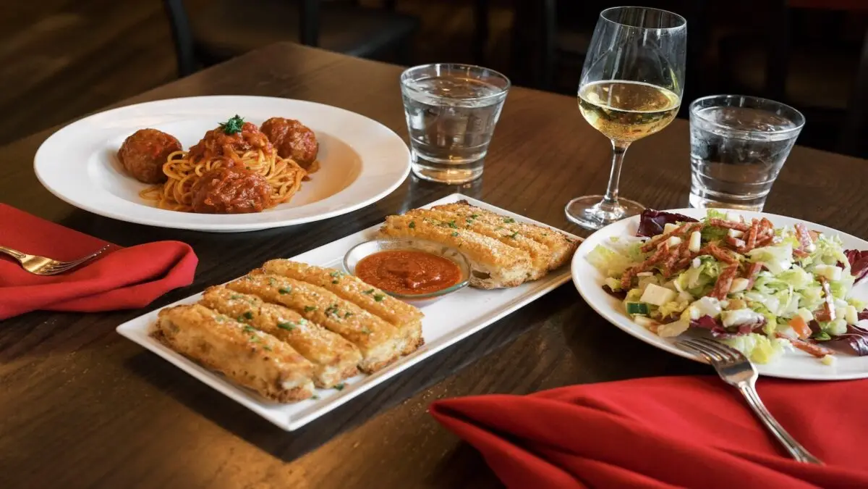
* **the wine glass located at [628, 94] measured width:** 0.08 metres.
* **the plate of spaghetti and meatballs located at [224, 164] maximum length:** 0.32 metres.
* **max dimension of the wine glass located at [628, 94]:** 0.18 metres.
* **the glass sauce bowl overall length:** 0.09 metres.
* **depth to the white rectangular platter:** 0.86 metres.
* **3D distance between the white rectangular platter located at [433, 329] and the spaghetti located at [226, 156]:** 0.31 metres.
